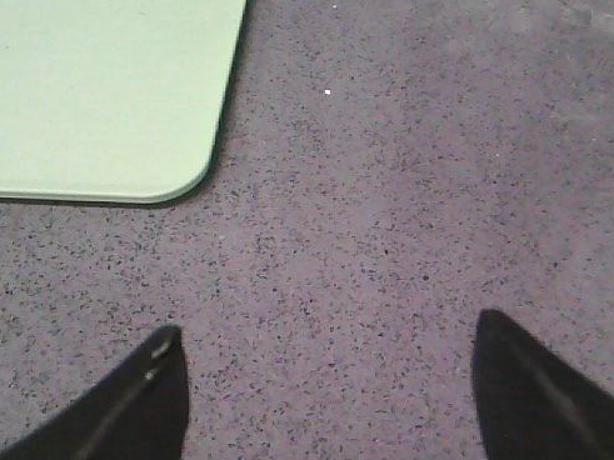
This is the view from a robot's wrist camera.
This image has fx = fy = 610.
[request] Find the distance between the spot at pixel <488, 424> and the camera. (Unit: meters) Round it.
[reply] ~0.11 meters
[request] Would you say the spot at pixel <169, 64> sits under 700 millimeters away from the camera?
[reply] yes
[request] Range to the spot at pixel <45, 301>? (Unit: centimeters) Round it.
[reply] ~33 centimeters
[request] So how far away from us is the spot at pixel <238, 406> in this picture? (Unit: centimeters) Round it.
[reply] ~29 centimeters
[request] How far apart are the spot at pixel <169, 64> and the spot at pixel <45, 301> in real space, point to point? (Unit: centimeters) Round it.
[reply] ~20 centimeters
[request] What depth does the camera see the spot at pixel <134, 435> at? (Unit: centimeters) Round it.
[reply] ~9 centimeters
